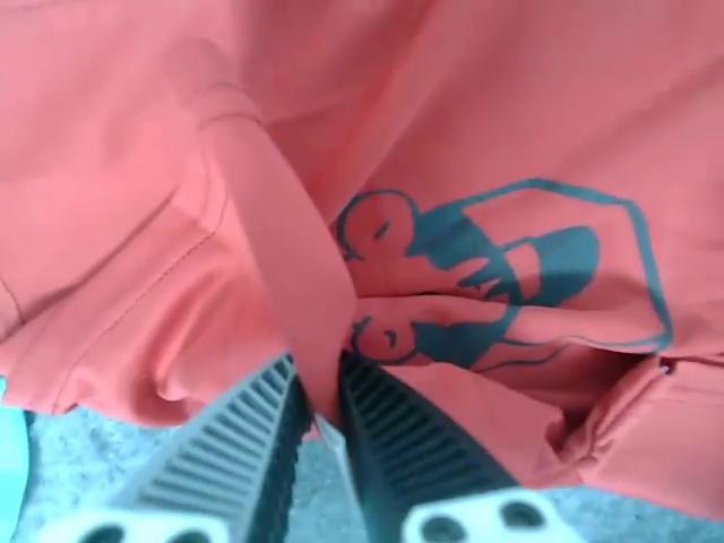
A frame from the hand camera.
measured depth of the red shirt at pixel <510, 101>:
6.2 inches
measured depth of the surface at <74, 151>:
6.2 inches
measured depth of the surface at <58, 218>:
6.4 inches
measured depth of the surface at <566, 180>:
6.5 inches
